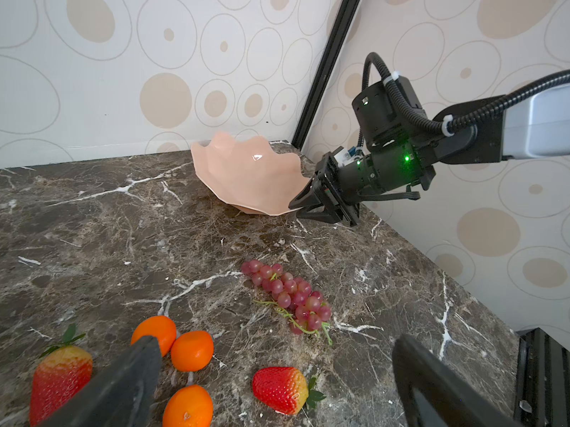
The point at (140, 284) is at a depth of 0.30 m.
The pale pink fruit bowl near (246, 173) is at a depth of 0.54 m.
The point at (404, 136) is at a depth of 0.29 m.
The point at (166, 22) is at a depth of 0.40 m.
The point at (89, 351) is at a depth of 0.24 m.
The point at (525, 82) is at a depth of 0.45 m.
